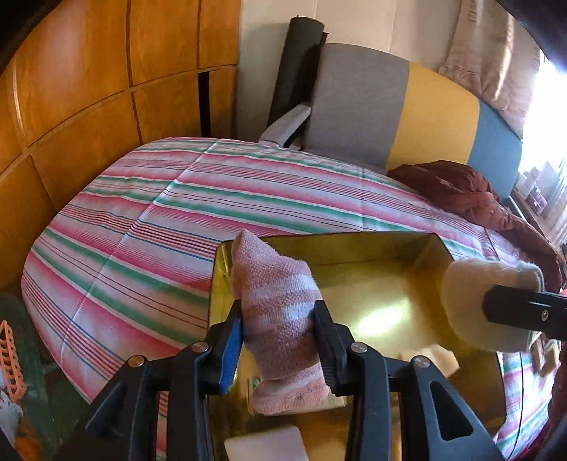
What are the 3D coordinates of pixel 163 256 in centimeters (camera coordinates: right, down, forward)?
(-14.4, 1.1, 24.6)

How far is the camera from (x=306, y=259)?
243 millimetres

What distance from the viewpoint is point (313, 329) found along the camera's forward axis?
0.10 metres

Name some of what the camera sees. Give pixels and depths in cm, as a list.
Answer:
- gold box [354, 248]: 24.1 cm
- pink striped sock [276, 309]: 9.7 cm
- striped cloth [142, 226]: 27.4 cm

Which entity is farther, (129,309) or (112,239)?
(112,239)

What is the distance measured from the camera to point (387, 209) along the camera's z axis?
336mm

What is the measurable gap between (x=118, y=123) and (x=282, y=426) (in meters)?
0.79

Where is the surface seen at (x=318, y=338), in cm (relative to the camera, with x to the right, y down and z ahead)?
(1.9, 4.2, 9.4)

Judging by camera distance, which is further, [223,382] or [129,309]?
[129,309]

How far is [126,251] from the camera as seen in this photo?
0.801 feet

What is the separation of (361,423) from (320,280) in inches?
7.84

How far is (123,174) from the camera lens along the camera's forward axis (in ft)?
1.21

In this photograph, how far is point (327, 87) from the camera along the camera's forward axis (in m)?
0.71

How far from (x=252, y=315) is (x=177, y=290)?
155mm

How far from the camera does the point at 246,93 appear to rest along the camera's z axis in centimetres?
105.2

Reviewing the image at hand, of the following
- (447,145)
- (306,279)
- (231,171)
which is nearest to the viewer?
(306,279)

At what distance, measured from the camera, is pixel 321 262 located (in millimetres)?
250

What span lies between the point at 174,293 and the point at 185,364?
171mm
